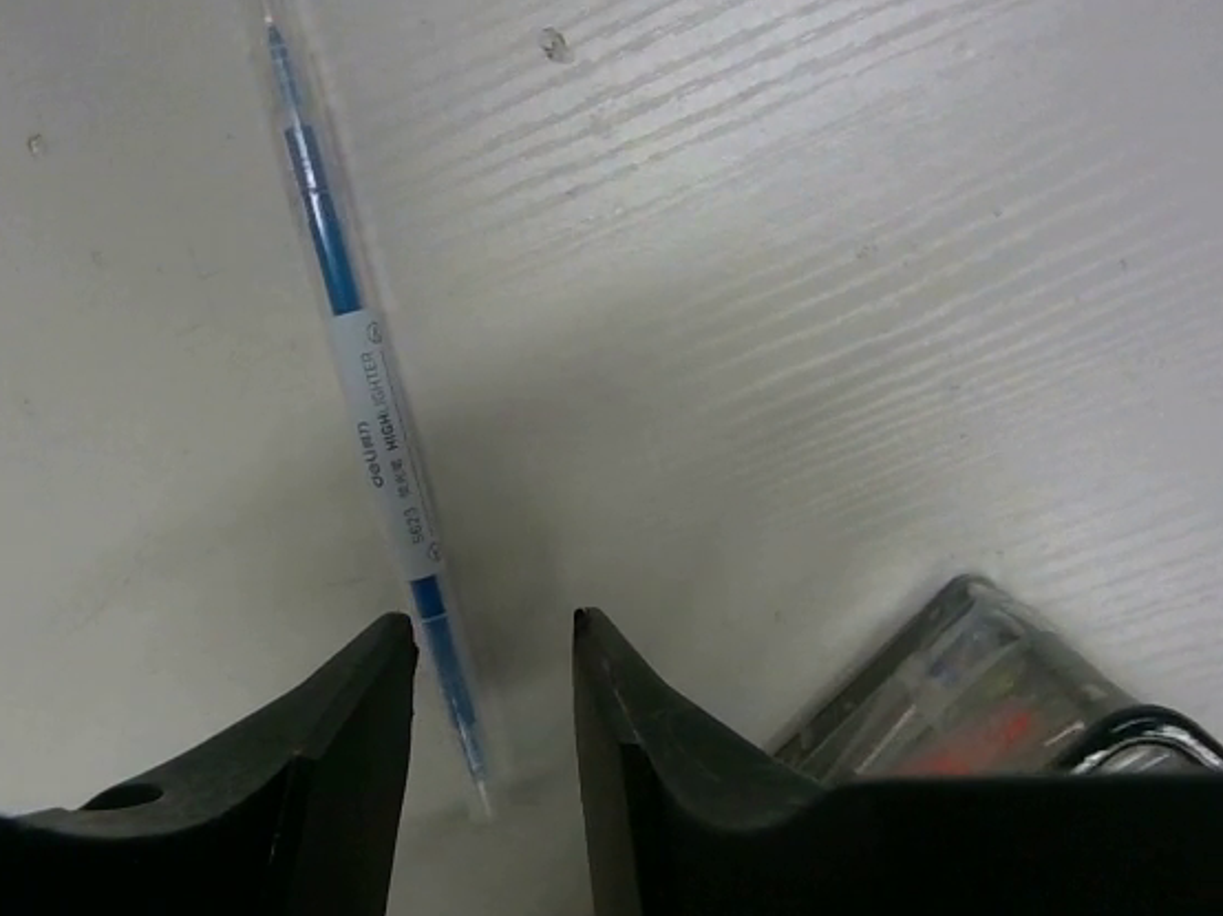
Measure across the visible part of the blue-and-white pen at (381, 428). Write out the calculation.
Physical size ≈ 15.1 cm
Edges: (276, 22), (482, 813)
Apparent size = √((482 - 276)² + (813 - 22)²) = 817 px
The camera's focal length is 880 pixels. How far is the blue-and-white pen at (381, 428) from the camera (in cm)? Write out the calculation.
Depth = focal length · physical size / apparent size = 880 · 15.1 / 817 = 16.3 cm
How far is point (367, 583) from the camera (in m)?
0.17
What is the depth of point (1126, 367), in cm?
14.2
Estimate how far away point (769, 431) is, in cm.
15.2
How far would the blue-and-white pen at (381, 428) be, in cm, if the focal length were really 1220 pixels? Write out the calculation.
Depth = focal length · physical size / apparent size = 1220 · 15.1 / 817 = 22.5 cm
